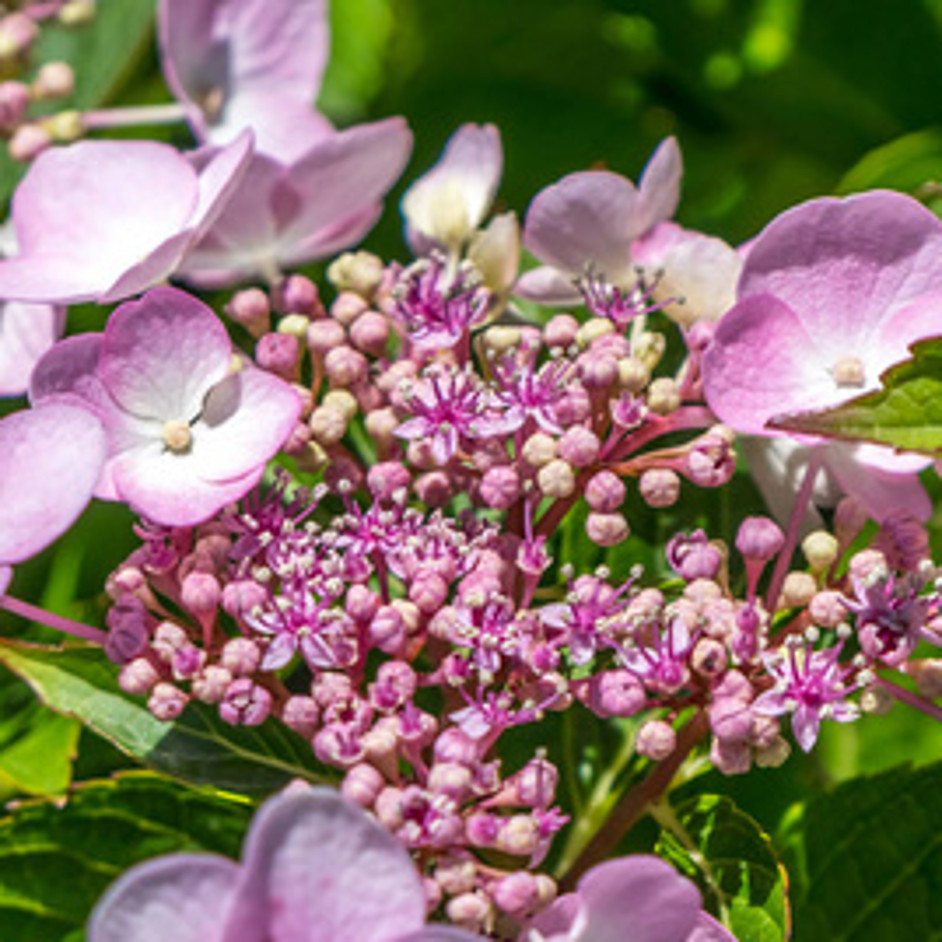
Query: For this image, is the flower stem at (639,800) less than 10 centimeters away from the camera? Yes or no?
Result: No.
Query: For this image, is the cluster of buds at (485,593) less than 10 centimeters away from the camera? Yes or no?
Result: No.
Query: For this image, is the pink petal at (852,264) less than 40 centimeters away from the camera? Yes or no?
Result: Yes.
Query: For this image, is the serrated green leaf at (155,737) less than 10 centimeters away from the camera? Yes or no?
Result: No.
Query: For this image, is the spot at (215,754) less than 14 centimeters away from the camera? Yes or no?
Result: No.
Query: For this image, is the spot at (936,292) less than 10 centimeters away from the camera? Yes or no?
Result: No.
